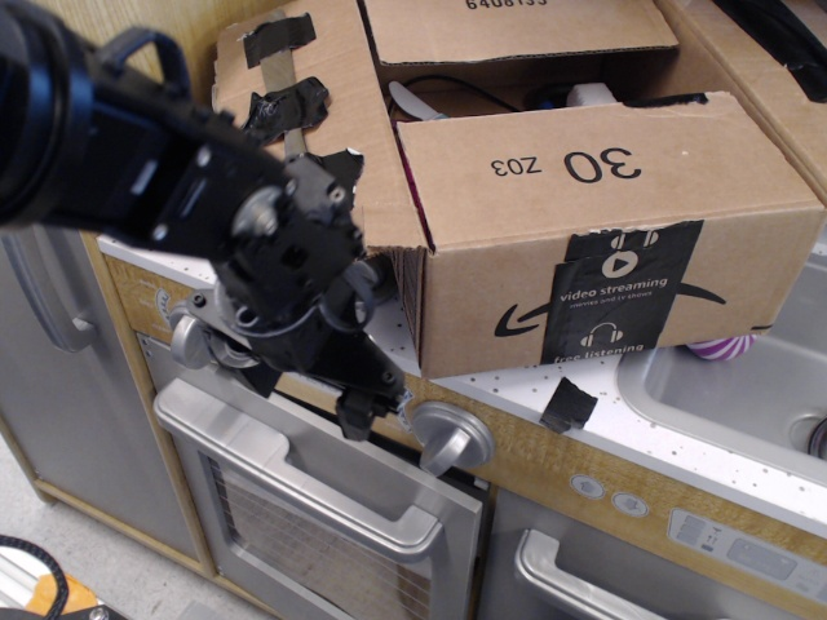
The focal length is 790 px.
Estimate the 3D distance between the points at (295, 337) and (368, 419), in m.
0.06
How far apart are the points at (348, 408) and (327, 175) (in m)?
0.11
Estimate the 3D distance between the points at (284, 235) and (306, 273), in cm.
2.6
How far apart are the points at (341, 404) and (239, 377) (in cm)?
6.6
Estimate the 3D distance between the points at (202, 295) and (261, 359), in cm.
5.4
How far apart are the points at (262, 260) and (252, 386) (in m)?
0.16
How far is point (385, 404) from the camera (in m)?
0.33
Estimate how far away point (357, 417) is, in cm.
32.7
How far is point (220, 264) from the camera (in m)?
0.26
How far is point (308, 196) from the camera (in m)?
0.26
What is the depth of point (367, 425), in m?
0.34
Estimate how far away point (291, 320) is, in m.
0.28
